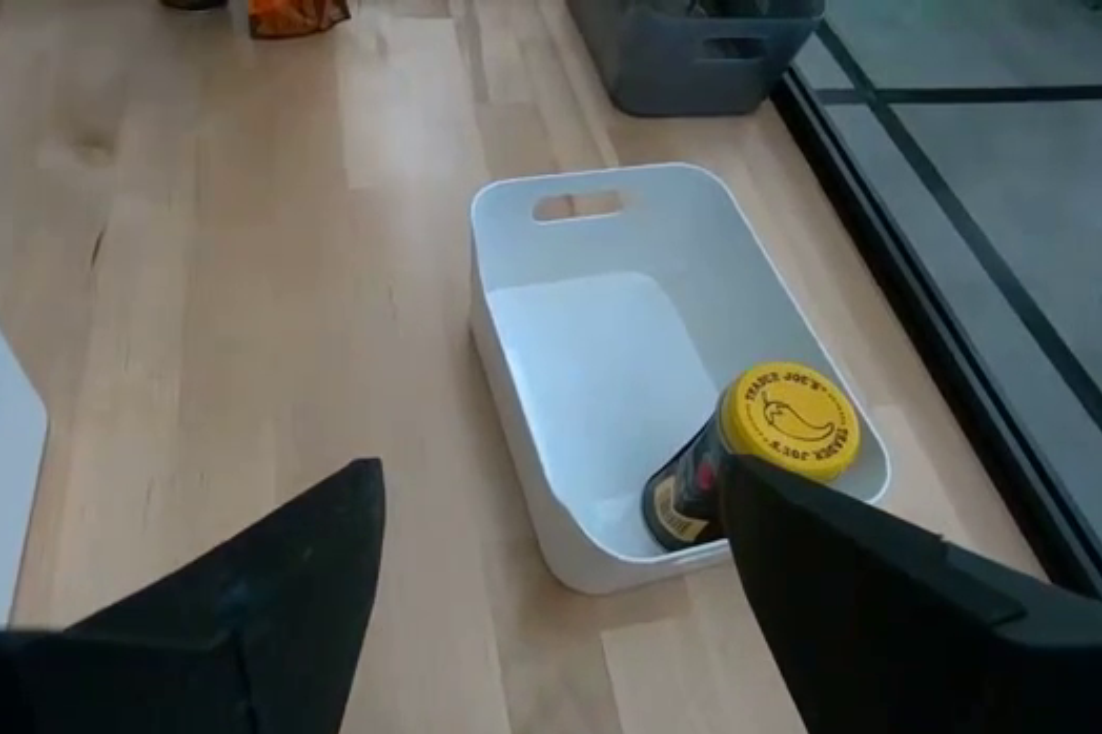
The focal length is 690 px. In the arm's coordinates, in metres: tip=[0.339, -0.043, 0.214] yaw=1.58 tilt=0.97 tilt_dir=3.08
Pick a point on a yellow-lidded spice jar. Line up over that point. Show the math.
Yellow-lidded spice jar: at (785, 419)
Where the gripper would land: (453, 714)
Gap right in the image: about 0.110 m
Gap up in the image: about 0.082 m
Image right, in the arm's axes = (cos(yaw), sin(yaw)) = (cos(1.58), sin(1.58)) = (-0.009, 1.000)
Image up, in the arm's axes = (-sin(yaw), cos(yaw)) = (-1.000, -0.009)
Move = gap right * image right + gap up * image up = 0.110 * (-0.009, 1.000) + 0.082 * (-1.000, -0.009) = (-0.083, 0.109) m
Goal = tip + move = (0.339, -0.043) + (-0.083, 0.109) = (0.256, 0.066) m
Distance to move = sqrt((-0.083)^2 + 0.109^2) = 0.137 m
Lined up before moving (within 0.02 m)? 0.137 >= 0.02, so no
